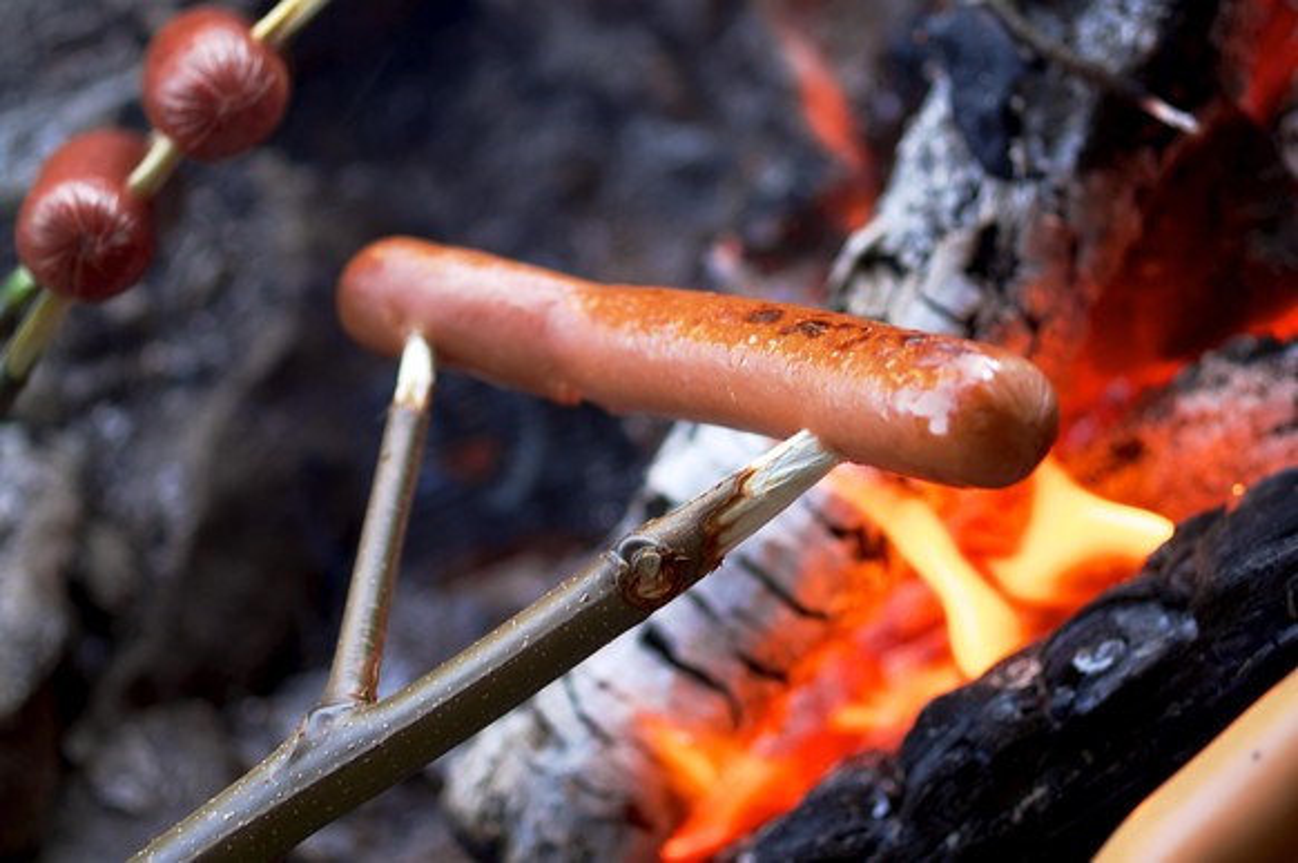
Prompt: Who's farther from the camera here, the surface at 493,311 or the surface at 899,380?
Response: That's the surface at 493,311.

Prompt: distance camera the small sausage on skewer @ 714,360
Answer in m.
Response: It's about 0.347 m away.

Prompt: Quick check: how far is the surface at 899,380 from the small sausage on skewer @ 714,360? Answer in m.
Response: About 0.044 m, straight-line.

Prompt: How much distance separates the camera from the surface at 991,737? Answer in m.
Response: 0.371 m or so.

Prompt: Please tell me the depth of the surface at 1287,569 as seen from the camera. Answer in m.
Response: About 0.361 m.

